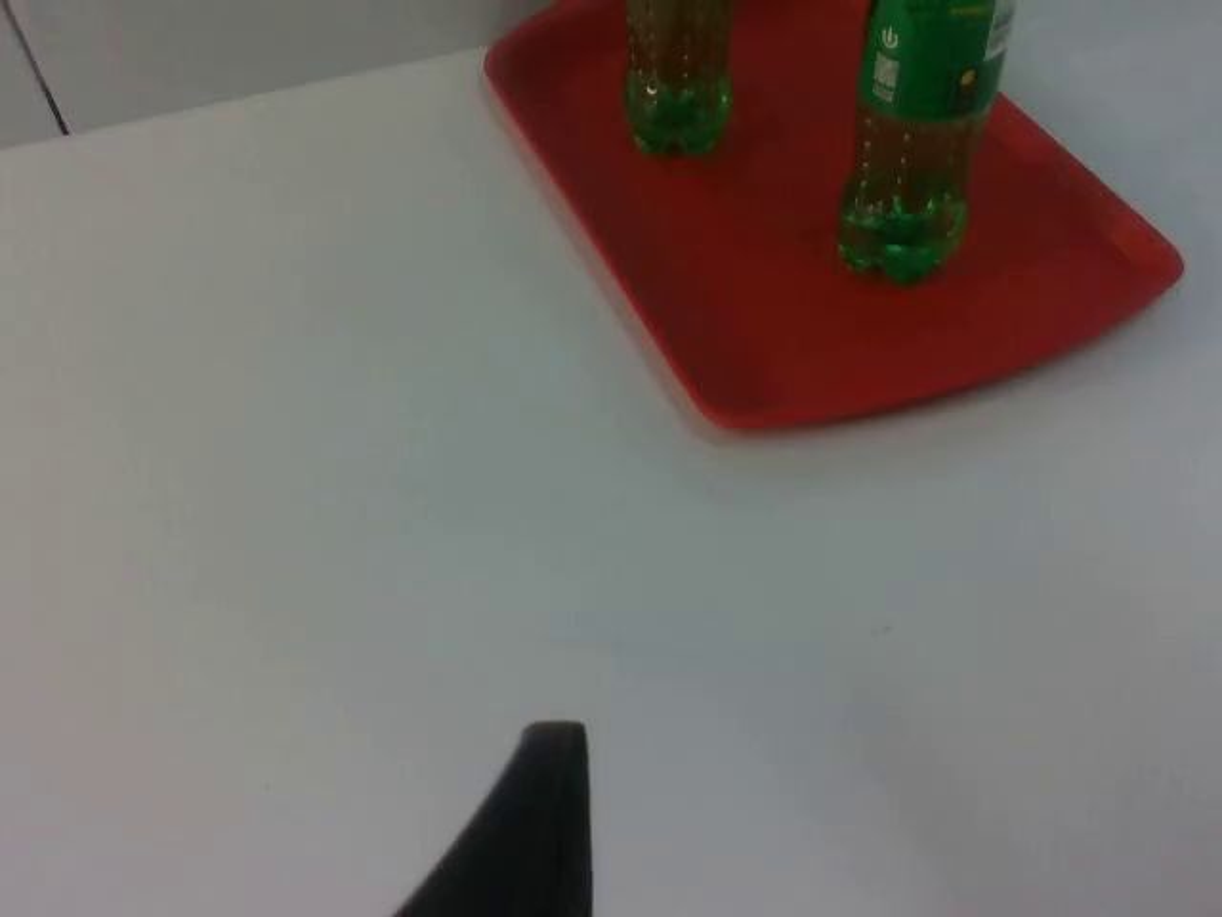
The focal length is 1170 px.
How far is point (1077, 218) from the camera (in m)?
0.602
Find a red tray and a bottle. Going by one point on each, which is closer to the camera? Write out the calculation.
Red tray: pixel (718, 243), depth ≈ 60.0 cm
Bottle: pixel (936, 52), depth ≈ 48.1 cm
Depths: 48.1 < 60.0
Answer: bottle
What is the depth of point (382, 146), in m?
0.665
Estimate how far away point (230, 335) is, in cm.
56.8
